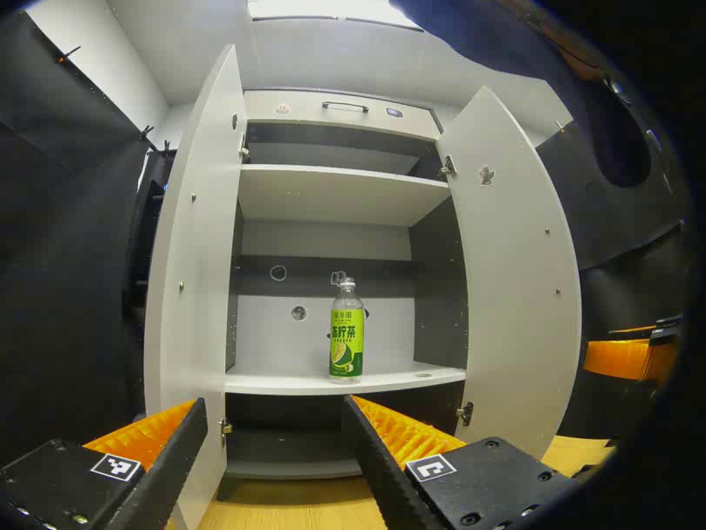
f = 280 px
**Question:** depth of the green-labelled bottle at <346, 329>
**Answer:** 46.1 centimetres.

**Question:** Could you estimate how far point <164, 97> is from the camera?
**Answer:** 151.3 centimetres or so.

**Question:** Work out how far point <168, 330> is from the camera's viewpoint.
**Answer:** 15.5 centimetres or so.

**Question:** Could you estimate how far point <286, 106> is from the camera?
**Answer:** Depth: 55.1 centimetres.

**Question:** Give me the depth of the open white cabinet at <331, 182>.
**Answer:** Roughly 55.2 centimetres from the viewpoint.

